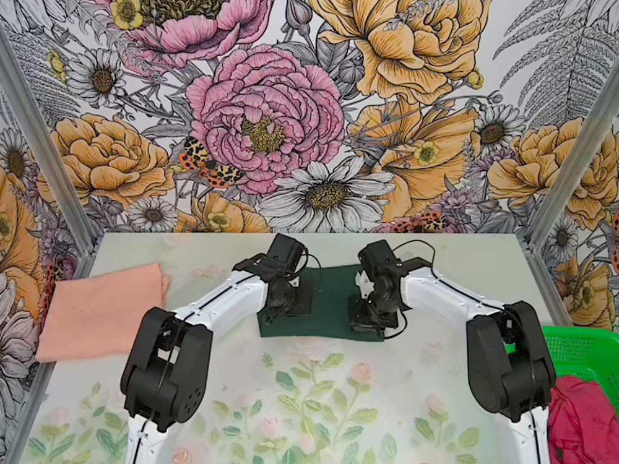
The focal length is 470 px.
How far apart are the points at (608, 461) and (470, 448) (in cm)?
22.2
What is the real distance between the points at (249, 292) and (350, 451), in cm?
38.9
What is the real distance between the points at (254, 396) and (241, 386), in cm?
3.4
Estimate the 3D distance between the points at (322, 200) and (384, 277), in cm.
44.7
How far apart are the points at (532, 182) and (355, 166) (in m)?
0.444
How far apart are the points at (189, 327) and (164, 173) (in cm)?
63.7
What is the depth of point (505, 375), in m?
0.595
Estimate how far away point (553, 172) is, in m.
1.128
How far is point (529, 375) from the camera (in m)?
0.598
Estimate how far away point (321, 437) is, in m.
0.904
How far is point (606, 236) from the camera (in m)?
1.009
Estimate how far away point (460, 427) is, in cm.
91.4
